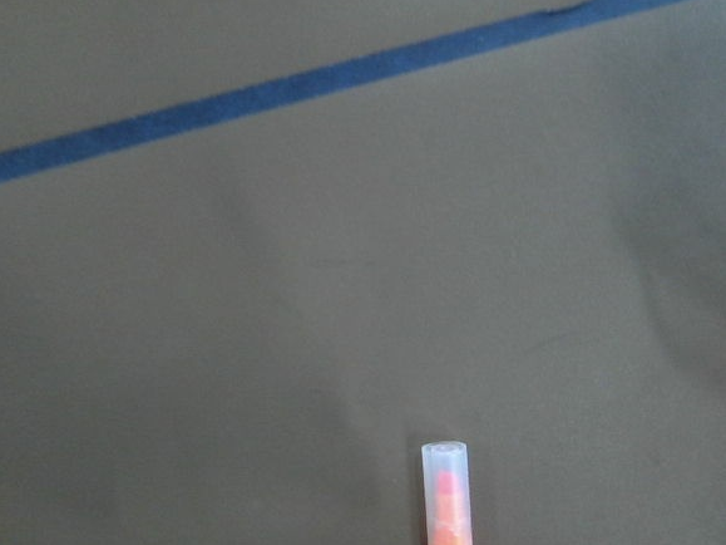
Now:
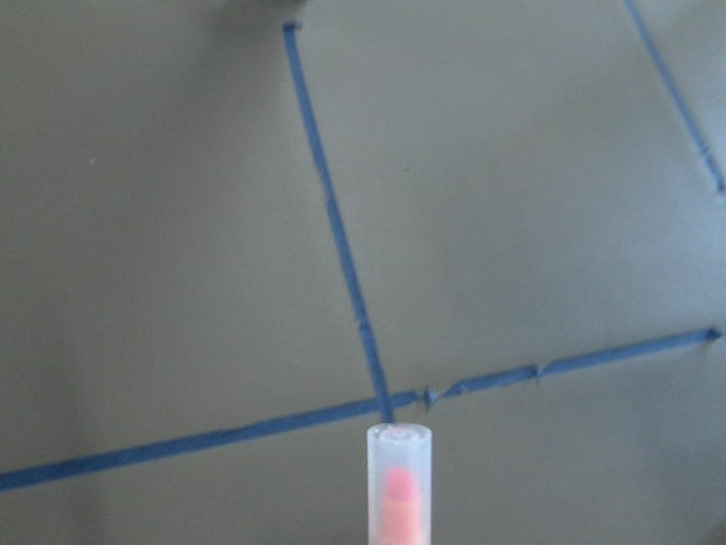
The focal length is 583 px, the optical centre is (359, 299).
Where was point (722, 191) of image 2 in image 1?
out of view
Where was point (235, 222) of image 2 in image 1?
out of view
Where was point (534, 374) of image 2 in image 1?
out of view
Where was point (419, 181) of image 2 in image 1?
out of view
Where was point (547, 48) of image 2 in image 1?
out of view
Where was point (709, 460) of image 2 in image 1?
out of view
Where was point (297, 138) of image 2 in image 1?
out of view
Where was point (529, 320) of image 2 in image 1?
out of view
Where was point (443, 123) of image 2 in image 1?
out of view
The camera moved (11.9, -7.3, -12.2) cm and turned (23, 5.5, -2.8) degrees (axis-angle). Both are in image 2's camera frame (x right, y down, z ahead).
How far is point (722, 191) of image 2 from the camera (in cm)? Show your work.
Same point in image 1: out of view, so can't triangulate
Estimated depth ≈ 51.4 cm
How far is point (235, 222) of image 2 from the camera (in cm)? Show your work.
Same point in image 1: out of view, so can't triangulate
Estimated depth ≈ 40.6 cm
